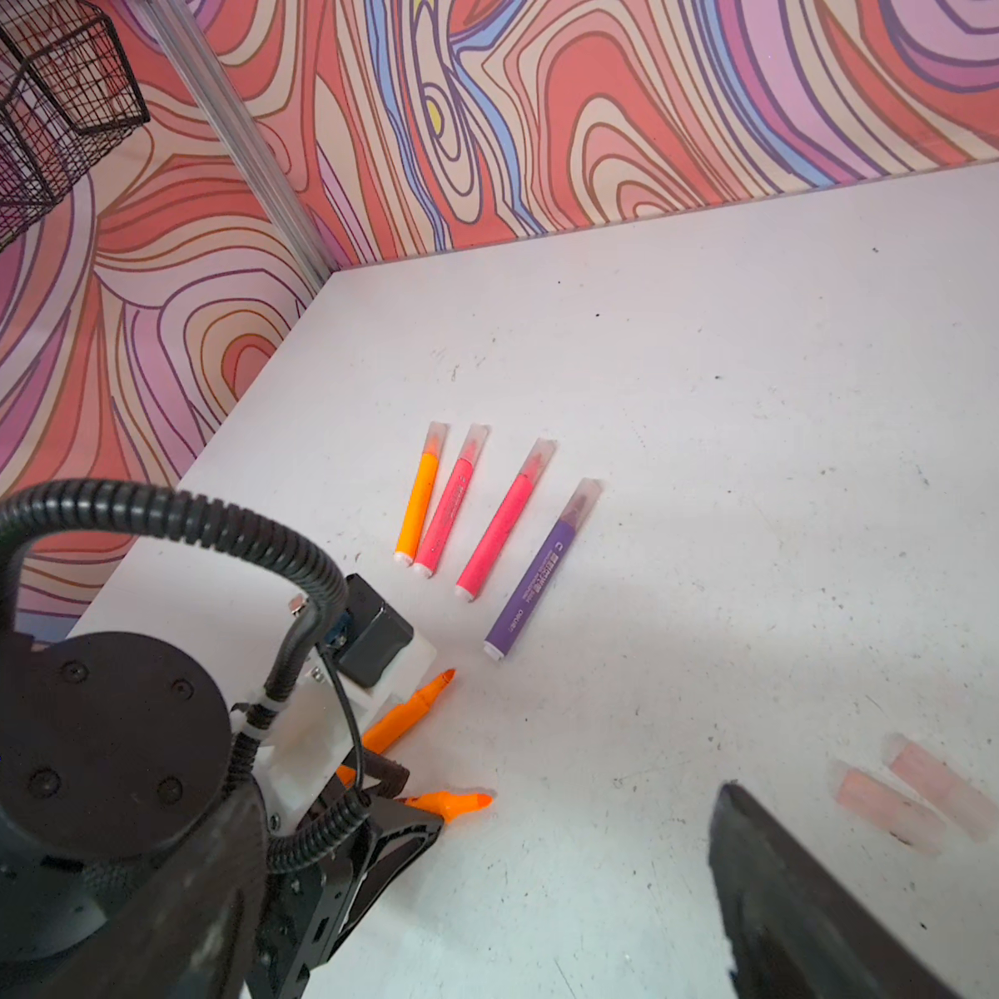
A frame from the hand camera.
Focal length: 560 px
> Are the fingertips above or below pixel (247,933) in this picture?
Above.
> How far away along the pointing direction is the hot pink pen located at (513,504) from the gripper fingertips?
31.1 cm.
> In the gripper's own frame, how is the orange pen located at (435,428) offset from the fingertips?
4.7 cm to the left, 8.4 cm down, 41.5 cm forward.
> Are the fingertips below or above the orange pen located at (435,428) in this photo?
Below.
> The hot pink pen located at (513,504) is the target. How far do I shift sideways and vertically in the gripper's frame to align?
1.9 cm to the right, 10.3 cm down.
